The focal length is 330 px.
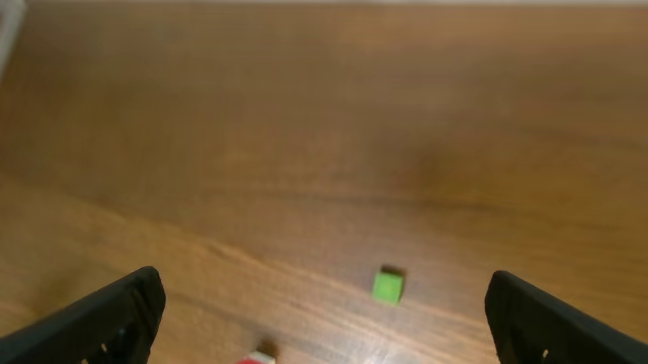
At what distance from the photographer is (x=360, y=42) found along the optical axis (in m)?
0.44

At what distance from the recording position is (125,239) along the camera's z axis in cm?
46.0

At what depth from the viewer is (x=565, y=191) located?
33.6cm

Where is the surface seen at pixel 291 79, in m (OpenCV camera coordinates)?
(-0.043, -0.147, 0.457)

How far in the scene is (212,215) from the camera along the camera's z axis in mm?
433

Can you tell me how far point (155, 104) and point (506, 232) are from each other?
1.670 feet

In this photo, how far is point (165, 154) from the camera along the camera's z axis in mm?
479

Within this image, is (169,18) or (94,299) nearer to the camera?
(94,299)

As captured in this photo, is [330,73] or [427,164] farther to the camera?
[330,73]

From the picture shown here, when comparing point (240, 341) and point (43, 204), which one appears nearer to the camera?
point (240, 341)

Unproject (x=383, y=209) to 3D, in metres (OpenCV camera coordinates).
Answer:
(0.069, 0.028, 0.379)

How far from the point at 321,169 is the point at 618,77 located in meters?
0.34

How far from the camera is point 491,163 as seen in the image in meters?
0.36

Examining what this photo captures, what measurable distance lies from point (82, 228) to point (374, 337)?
442 mm

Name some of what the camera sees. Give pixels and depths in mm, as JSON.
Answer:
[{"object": "green cube", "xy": [386, 285], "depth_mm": 333}]

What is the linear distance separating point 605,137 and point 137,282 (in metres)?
0.43

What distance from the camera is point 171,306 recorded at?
41.4 centimetres

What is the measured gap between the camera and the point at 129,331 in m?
0.09
